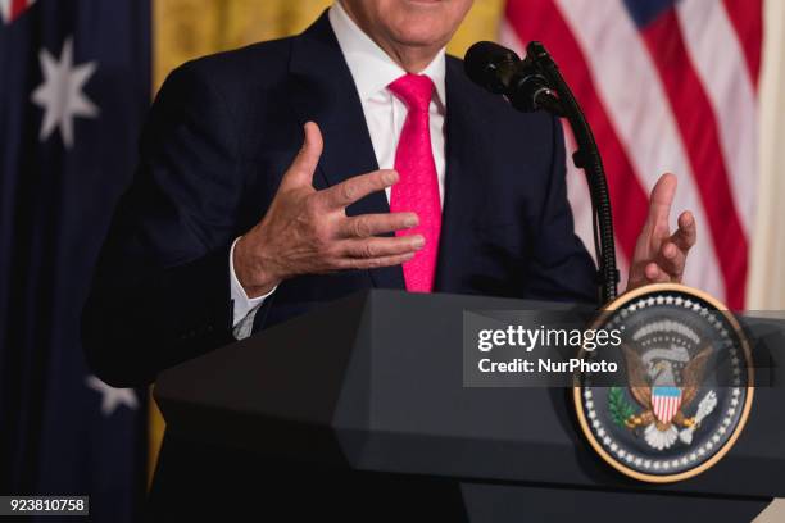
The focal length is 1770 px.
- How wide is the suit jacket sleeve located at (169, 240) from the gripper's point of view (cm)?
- around 15.4 centimetres
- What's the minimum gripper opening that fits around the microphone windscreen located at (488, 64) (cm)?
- around 5.4 centimetres
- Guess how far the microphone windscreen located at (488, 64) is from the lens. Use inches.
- around 82.0 inches
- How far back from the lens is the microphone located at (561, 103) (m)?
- around 1.984 metres
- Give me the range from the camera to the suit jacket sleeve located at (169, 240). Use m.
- around 2.280 metres
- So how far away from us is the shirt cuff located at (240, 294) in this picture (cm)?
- around 204.6 centimetres
